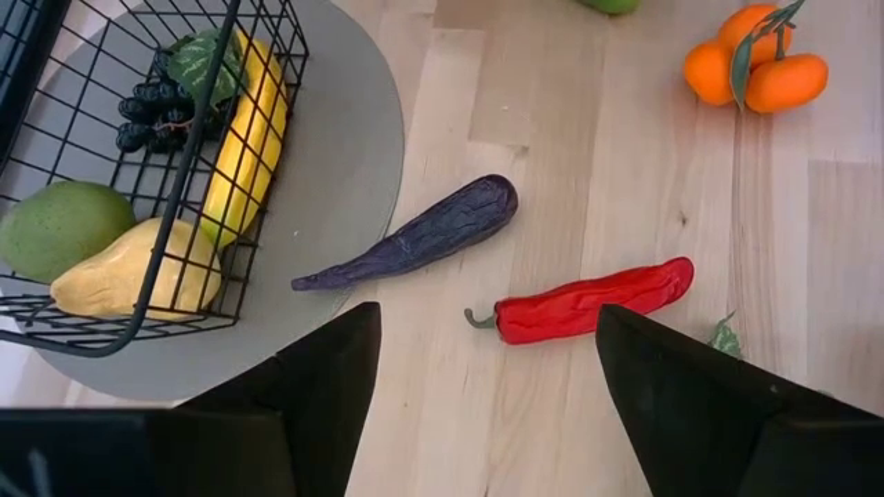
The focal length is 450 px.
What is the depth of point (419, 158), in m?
0.35
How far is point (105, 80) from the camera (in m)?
0.42
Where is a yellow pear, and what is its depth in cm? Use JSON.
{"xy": [131, 269], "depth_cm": 27.0}
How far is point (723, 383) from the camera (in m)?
0.07
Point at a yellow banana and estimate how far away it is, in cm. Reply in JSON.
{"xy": [253, 138], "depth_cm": 33.8}
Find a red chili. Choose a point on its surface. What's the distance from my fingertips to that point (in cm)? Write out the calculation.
Where the fingertips would meet: at (487, 331), depth ≈ 11.0 cm
Red chili: at (587, 300), depth ≈ 27.8 cm
Ahead = object depth − fingertip depth = 27.8 − 11.0 = 16.8 cm
Right of the fingertips ≈ 7.8 cm
Down from the fingertips ≈ 1.0 cm
Straight-line distance = √(ahead² + right² + down²) = √(16.8² + 7.8² + 1.0²) = 18.5 cm
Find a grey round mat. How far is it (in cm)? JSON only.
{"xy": [352, 164], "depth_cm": 36.1}
